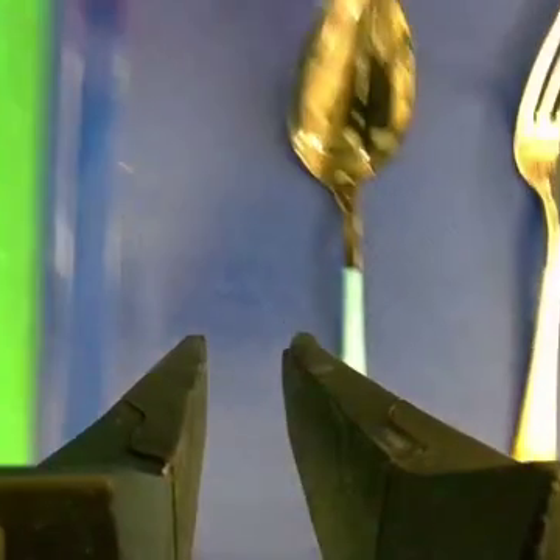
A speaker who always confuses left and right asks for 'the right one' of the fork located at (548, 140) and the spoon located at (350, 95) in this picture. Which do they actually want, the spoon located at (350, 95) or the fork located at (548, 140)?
the spoon
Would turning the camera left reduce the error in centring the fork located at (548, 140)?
no
